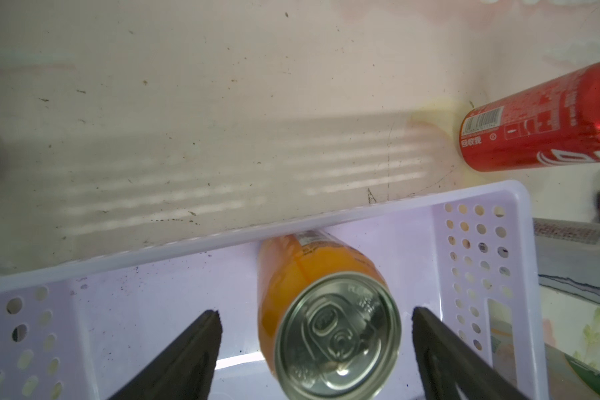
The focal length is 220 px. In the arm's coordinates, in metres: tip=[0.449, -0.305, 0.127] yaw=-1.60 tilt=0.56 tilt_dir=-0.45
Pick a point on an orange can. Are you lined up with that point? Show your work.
Orange can: pixel (329, 311)
Spot straight below the gripper: (316, 322)
Error right in the picture ≈ 0.004 m
Error up in the picture ≈ 0.006 m
Picture right, in the arm's axes = (cos(yaw), sin(yaw)) = (cos(-1.60), sin(-1.60)) = (-0.029, -1.000)
Picture up, in the arm's axes = (-sin(yaw), cos(yaw)) = (1.000, -0.029)
Move = error right × picture right + error up × picture up = 0.004 × (-0.029, -1.000) + 0.006 × (1.000, -0.029) = (0.006, -0.004) m
Goal = tip + move = (0.449, -0.305) + (0.006, -0.004) = (0.455, -0.309) m
Distance to move = √(0.006² + (-0.004)²) = 0.007 m
Lined up (within 0.02 m)? 0.007 < 0.02, so yes
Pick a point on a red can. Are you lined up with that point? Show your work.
Red can: pixel (553, 118)
Spot straight below the gripper: (316, 322)
Error right in the picture ≈ 0.181 m
Error up in the picture ≈ 0.104 m
Picture right, in the arm's axes = (cos(yaw), sin(yaw)) = (cos(-1.60), sin(-1.60)) = (-0.029, -1.000)
Picture up, in the arm's axes = (-sin(yaw), cos(yaw)) = (1.000, -0.029)
Move = error right × picture right + error up × picture up = 0.181 × (-0.029, -1.000) + 0.104 × (1.000, -0.029) = (0.099, -0.184) m
Goal = tip + move = (0.449, -0.305) + (0.099, -0.184) = (0.548, -0.489) m
Distance to move = √(0.099² + (-0.184)²) = 0.209 m
Lined up (within 0.02 m)? 0.209 ≥ 0.02, so no
